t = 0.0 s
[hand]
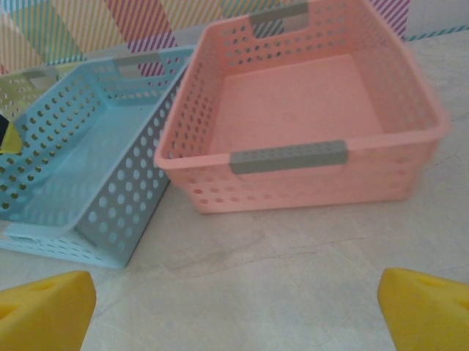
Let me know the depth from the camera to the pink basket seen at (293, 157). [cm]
19 centimeters.

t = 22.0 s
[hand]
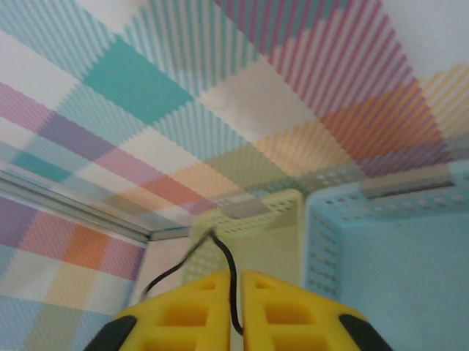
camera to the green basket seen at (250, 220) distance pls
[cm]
45 centimeters.

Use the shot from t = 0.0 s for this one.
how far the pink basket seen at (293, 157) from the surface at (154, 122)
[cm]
16 centimeters.

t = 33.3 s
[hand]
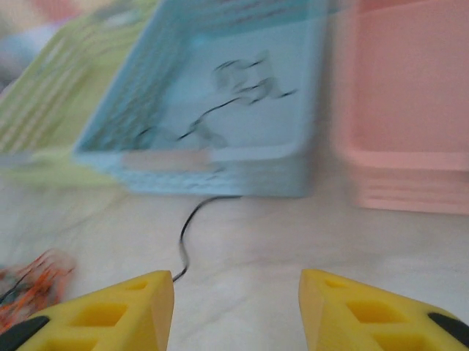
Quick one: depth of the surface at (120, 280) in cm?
27 centimeters.

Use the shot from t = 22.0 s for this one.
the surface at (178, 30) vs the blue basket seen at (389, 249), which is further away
The blue basket seen at (389, 249).

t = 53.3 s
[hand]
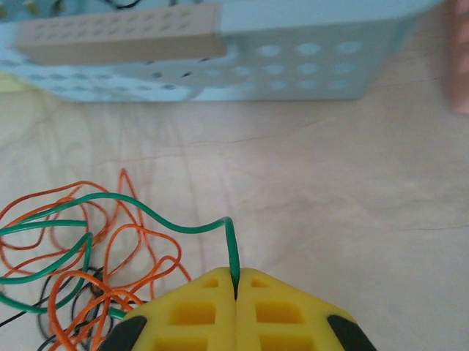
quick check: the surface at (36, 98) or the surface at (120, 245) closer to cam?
The surface at (120, 245).

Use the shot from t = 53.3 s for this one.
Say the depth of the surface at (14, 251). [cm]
19 centimeters.

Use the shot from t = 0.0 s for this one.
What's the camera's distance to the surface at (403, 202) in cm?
24 centimeters.

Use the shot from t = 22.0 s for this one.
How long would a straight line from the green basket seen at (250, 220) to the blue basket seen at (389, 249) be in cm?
20 centimeters.

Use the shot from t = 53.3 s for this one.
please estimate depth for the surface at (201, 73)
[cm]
13 centimeters.

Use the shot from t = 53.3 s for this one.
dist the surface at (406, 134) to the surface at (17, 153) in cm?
25 centimeters.

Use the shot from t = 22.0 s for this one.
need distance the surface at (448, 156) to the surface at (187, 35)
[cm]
28 centimeters.

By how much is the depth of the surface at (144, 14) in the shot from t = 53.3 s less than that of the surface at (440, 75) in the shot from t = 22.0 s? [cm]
13 centimeters.

